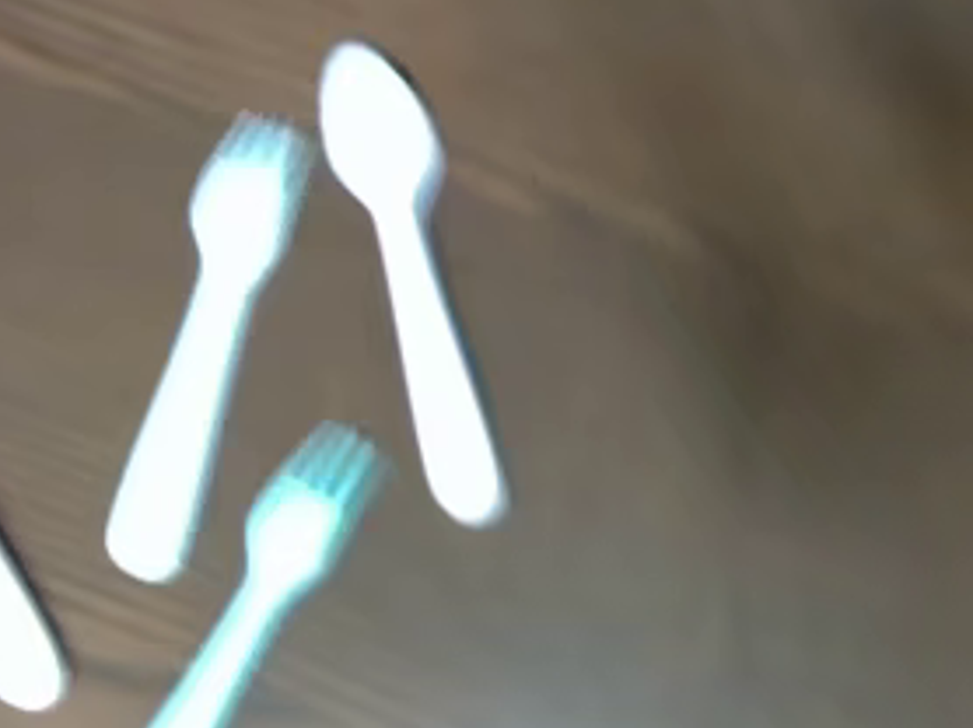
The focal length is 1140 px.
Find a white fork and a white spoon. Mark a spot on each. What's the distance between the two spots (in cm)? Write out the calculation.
White fork: pixel (250, 187), depth ≈ 38.6 cm
White spoon: pixel (383, 152), depth ≈ 38.6 cm
Difference in the image plane ≈ 4.7 cm
Depth difference = 38.6 - 38.6 = 0.0 cm
Straight-line distance = √(difference in the image plane² + depth difference²) = √(4.7² + 0.0²) = 4.7 cm
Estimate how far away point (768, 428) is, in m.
0.37
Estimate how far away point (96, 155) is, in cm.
39.3
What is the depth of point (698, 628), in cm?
36.3
